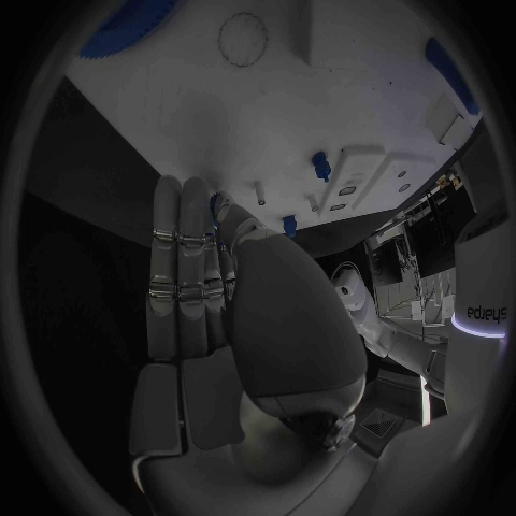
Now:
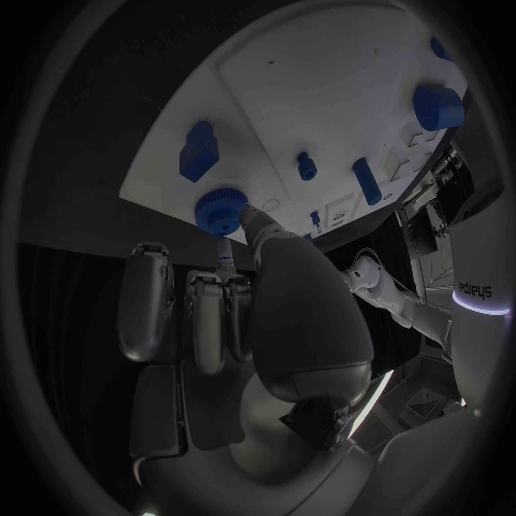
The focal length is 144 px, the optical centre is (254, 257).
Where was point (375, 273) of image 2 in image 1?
[362, 293]
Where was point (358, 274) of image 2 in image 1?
[346, 291]
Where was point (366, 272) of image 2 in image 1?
[355, 289]
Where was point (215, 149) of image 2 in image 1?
moved
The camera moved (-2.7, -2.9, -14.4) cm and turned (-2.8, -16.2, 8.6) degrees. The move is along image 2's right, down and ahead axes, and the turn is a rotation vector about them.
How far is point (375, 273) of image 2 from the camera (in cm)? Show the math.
Match in image 1: (362, 293)
Lens distortion: too large to triangulate
Estimated depth ~ 37.5 cm
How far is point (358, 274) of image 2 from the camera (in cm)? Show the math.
Match in image 1: (346, 291)
Lens distortion: too large to triangulate
Estimated depth ~ 38.0 cm
